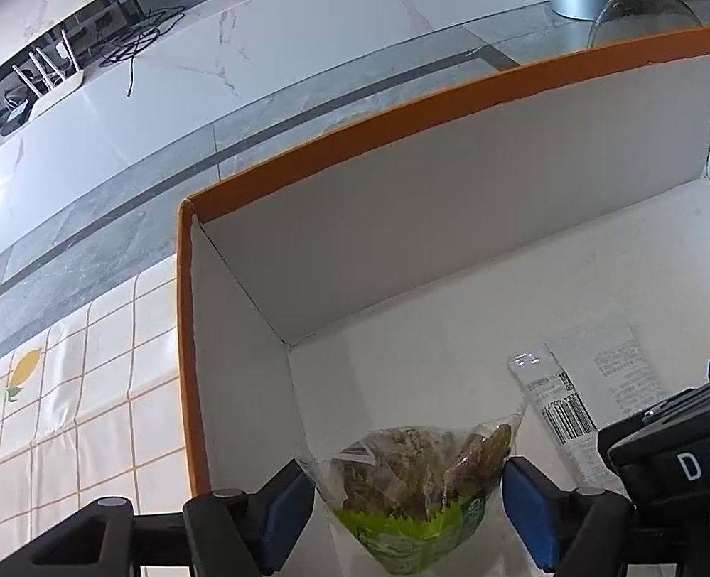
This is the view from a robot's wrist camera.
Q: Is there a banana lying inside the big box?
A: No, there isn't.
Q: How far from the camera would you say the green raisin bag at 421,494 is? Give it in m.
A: 0.128m
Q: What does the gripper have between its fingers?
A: A clear and green plastic food packet.
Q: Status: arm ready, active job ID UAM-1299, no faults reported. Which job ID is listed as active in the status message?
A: The active job ID is UAM-1299.
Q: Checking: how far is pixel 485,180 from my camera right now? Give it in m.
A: 0.253m
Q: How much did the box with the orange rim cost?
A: Can't tell from the photo.
